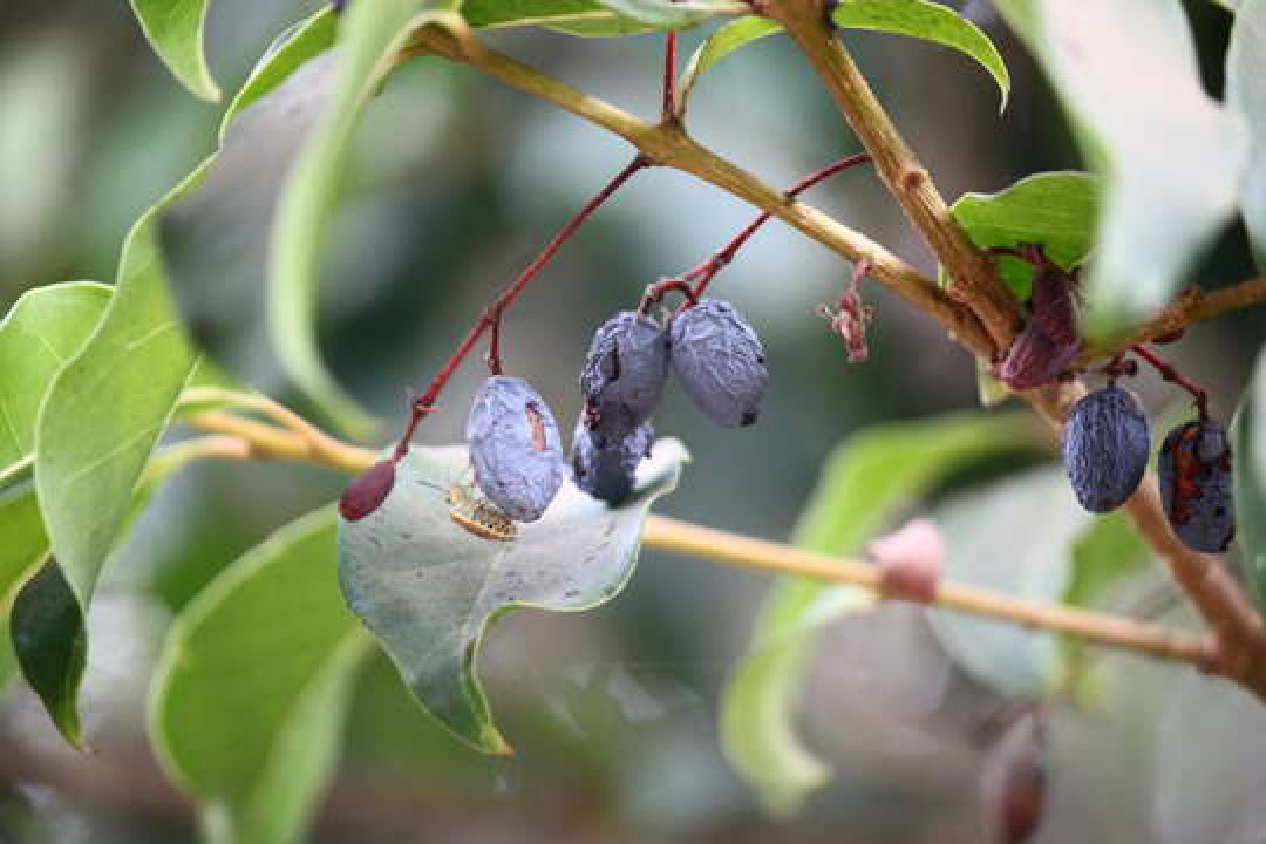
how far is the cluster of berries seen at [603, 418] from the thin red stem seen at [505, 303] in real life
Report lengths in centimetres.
1.4 cm
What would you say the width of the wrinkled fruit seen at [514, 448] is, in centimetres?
0.8 cm
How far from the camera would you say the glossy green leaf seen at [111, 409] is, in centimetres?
22.5 cm
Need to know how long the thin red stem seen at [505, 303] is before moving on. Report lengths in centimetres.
3.3 cm
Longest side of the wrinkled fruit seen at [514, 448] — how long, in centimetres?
1.2 cm
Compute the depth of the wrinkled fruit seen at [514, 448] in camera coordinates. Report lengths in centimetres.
23.3 cm
